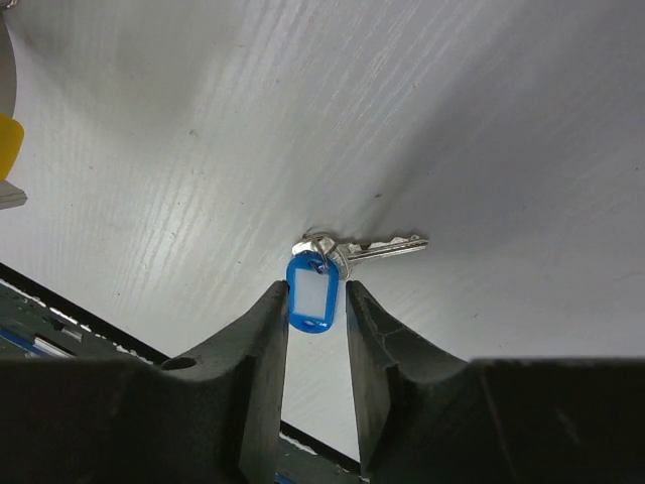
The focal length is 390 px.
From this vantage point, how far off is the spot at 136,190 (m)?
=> About 0.164 metres
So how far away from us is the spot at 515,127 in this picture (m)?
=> About 0.114 metres
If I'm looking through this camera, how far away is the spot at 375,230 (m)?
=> About 0.147 metres
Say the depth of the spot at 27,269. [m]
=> About 0.220 metres
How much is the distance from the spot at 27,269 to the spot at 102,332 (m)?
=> About 0.055 metres
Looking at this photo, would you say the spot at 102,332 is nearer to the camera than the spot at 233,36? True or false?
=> False
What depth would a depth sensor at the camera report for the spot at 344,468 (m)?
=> About 0.264 metres
